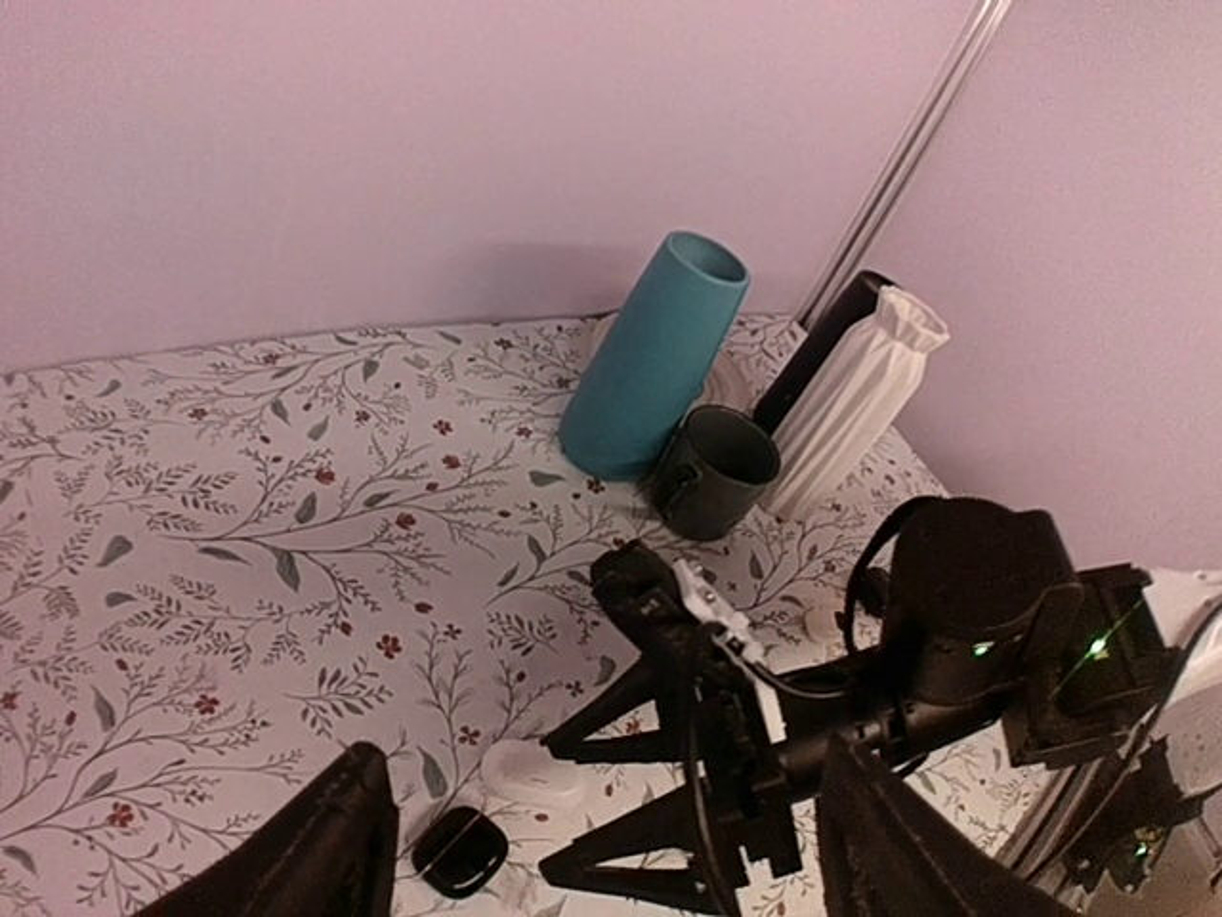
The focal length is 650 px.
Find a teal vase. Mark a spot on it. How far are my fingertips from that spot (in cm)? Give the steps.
Where the fingertips would meet: pixel (606, 779), depth ≈ 9.4 cm
Teal vase: pixel (642, 381), depth ≈ 50.0 cm
Forward = object depth − fingertip depth = 50.0 − 9.4 = 40.6 cm
Right of the fingertips ≈ 2.9 cm
Down from the fingertips ≈ -10.4 cm
Straight-line distance = √(forward² + right² + down²) = √(40.6² + 2.9² + (-10.4)²) = 42.0 cm
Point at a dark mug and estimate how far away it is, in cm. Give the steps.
Position in the image: (732, 449)
Edge pixels: (666, 526), (752, 421)
Span in the image = √((752 − 666)² + (526 − 421)²) = 136 px
Physical span ≈ 11.9 cm
Depth = focal length × physical span ÷ span in the image = 650 × 11.9 ÷ 136 = 56.9 cm
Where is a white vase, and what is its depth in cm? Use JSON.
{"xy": [850, 402], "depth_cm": 52.7}
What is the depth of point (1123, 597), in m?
0.231
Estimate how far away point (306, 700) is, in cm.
35.4
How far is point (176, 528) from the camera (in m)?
0.394
